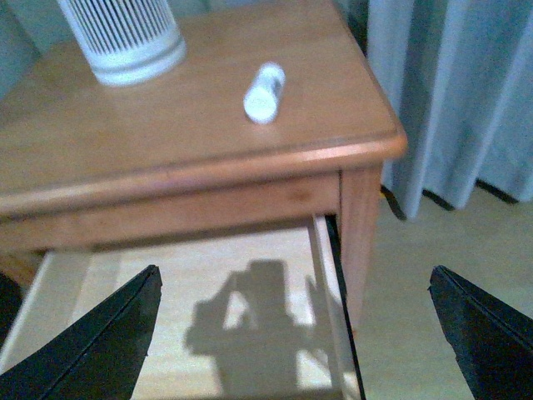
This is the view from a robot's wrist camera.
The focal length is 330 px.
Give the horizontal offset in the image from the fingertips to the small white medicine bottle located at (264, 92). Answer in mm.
Around 11 millimeters left.
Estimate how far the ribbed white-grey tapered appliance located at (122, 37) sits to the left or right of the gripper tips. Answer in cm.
For the ribbed white-grey tapered appliance located at (122, 37): 17.6 centimeters left.
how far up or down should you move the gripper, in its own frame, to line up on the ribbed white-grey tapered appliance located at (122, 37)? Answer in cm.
The gripper's vertical error to the ribbed white-grey tapered appliance located at (122, 37), expressed in its own frame, is 4.5 centimeters up.
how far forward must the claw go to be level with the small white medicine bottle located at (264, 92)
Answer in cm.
Still 22.6 centimeters.
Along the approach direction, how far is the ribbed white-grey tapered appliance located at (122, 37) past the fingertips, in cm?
Approximately 35.1 centimeters.
